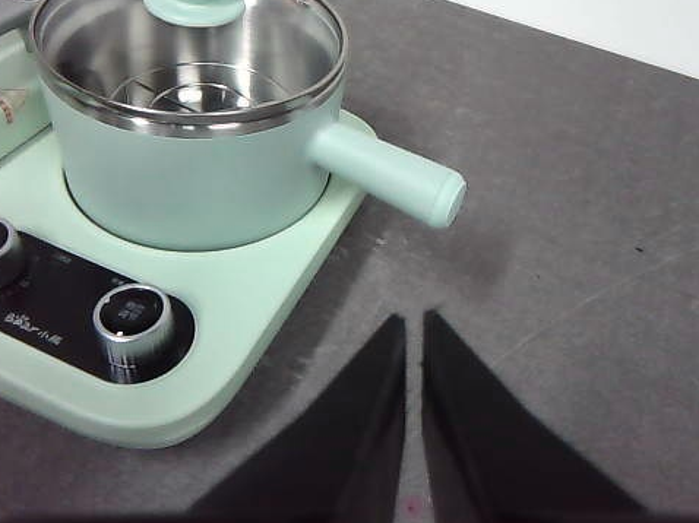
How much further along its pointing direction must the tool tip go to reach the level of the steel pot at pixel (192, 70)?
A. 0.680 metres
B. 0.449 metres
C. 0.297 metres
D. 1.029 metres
C
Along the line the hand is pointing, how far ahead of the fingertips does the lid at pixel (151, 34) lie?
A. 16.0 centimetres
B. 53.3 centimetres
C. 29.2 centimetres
C
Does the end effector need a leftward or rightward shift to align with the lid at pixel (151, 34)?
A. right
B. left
B
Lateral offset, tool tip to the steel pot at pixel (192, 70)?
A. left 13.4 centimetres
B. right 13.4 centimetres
A
